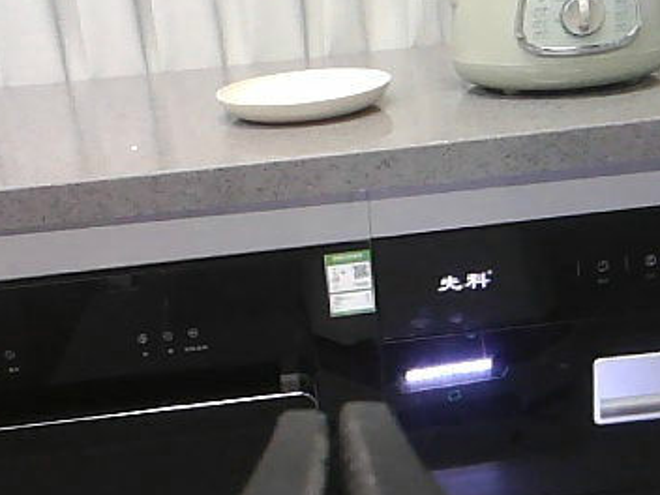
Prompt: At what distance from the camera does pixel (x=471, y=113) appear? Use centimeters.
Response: about 94.6 cm

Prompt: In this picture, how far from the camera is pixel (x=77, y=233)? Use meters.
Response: about 0.860 m

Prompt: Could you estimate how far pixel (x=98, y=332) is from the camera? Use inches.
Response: about 35.3 in

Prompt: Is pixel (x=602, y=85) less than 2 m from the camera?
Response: yes

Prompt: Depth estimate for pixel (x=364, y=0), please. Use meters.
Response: about 1.433 m

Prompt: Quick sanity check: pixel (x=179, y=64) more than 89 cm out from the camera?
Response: yes

